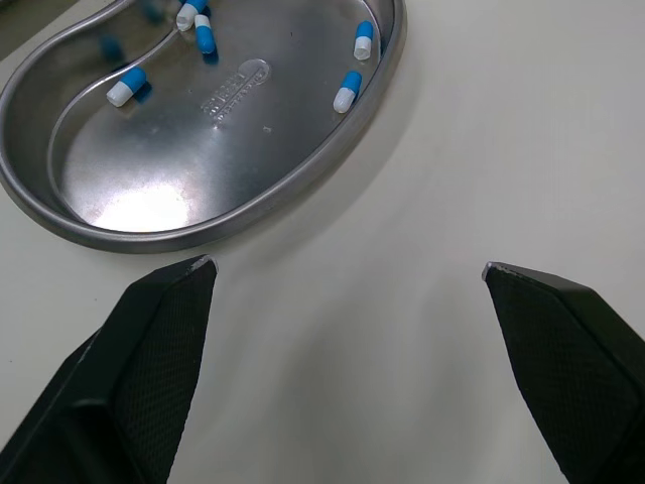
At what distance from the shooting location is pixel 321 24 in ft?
0.621

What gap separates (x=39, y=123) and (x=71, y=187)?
0.086 ft

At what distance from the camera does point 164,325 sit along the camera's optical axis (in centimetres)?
6.8

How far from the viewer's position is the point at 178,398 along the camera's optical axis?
0.072 meters

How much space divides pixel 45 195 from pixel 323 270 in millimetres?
107

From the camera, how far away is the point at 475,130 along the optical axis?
0.548 ft

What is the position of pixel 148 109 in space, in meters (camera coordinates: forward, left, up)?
(0.166, 0.074, 0.057)

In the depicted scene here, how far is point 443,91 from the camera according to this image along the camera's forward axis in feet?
0.550

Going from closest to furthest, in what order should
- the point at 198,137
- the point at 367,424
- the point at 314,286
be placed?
1. the point at 367,424
2. the point at 314,286
3. the point at 198,137

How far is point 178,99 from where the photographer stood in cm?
16.9

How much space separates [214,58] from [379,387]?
0.154 meters

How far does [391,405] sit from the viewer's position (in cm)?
12.1

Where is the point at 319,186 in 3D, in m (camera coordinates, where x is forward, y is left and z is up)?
(0.152, 0.001, 0.022)

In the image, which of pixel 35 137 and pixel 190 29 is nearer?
pixel 35 137

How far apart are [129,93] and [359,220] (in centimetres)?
11.0

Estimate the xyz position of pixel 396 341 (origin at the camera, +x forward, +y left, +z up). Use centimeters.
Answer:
(13.1, -2.5, -3.3)

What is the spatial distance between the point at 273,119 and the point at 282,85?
0.063 feet

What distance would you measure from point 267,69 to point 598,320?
6.40 inches

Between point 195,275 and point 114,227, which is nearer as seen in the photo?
point 195,275

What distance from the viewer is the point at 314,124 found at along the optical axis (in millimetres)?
168

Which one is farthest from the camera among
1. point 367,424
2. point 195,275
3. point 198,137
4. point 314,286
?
point 198,137

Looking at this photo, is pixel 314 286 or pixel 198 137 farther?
pixel 198 137

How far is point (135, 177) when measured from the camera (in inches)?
6.10
